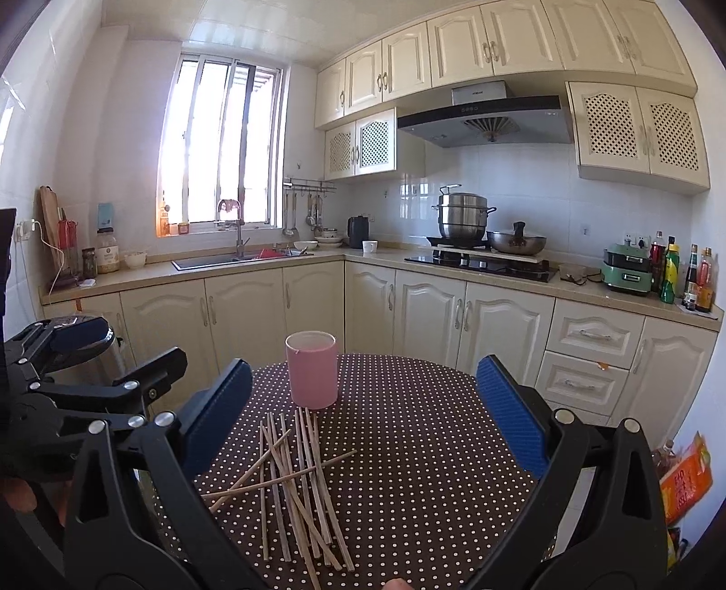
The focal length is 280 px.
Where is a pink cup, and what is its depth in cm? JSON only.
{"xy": [311, 351], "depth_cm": 39.5}
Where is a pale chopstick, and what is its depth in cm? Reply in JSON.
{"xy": [250, 472], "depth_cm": 26.3}
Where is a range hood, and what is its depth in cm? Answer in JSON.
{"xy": [482, 115], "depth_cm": 106.9}
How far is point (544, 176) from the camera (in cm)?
129.5
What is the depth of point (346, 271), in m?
1.743
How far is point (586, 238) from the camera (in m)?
1.169
